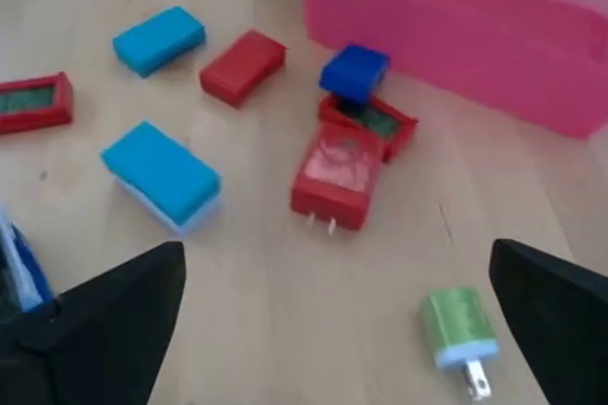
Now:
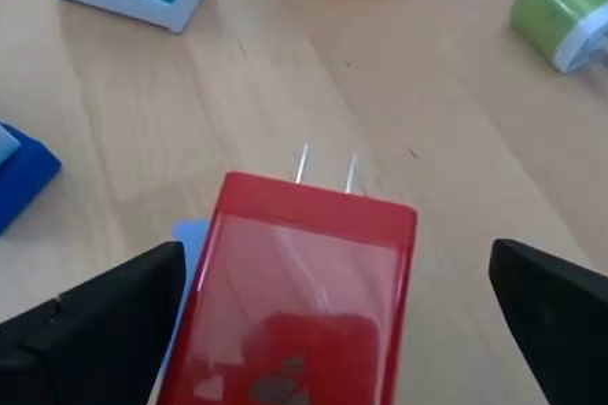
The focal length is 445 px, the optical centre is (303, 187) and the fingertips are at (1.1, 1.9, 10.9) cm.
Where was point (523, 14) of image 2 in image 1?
[424, 313]
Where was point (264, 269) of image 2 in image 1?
out of view
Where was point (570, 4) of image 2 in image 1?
[448, 329]
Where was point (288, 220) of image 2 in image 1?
out of view
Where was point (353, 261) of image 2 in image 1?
out of view
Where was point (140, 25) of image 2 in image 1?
[159, 224]
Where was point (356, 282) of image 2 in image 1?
out of view
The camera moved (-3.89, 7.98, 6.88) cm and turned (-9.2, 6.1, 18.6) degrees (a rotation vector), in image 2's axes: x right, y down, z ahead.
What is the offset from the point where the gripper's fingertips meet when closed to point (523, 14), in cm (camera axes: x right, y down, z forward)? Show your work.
Match in image 1: (424, 313)
Lens distortion: small
With the camera's turn undone = (424, 313) rotated by (9.2, -6.1, -18.6) degrees = (393, 202)
Disparity in y = 202 − 14 = 188 px
Pixels from centre = 202 − 187 = 15 px
Depth = (focal length × move down − pixels from centre × move ahead) / disparity = (445 × 7.98 − 15 × 6.88) / 188 = (3551.1 − 103.2) / 188 = 3447.9 / 188 = 18.3 cm
Right of the camera = (x − centre x) × depth / focal length = (523 − 303) × 18.3 / 445 = 9.0 cm
Down from the camera = (y − centre y) × depth / focal length = (14 − 187) × 18.3 / 445 = -7.1 cm
Offset = (right, down, depth) − fingertips = (9.0, -7.1, 18.3) − (1.1, 1.9, 10.9) = (7.9, -9.0, 7.4) cm
Is that point where the fingertips would close? no
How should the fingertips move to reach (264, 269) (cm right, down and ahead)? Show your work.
Match in image 1: out of view, so can't triangulate
Estimated depth ≈ 9.0 cm
Right of the camera = (x − centre x) × depth / focal length = (264 − 303) × 9.0 / 445 = -0.8 cm
Down from the camera = (y − centre y) × depth / focal length = (269 − 187) × 9.0 / 445 = 1.7 cm
Offset = (right, down, depth) − fingertips = (-0.8, 1.7, 9.0) − (1.1, 1.9, 10.9) = (-1.9, -0.2, -1.9) cm
Is that point where the fingertips would close? yes
